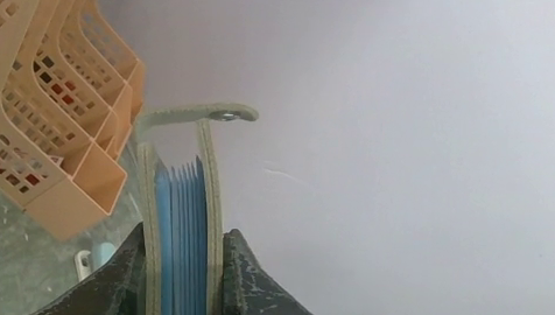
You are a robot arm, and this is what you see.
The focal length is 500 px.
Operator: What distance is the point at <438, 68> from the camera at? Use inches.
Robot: 27.5 inches
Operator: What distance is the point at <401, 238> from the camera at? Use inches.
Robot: 28.6 inches
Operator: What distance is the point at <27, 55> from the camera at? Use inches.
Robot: 21.5 inches
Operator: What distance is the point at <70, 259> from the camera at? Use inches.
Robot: 23.7 inches
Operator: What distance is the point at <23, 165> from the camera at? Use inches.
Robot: 21.1 inches
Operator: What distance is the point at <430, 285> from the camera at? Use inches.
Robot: 28.2 inches
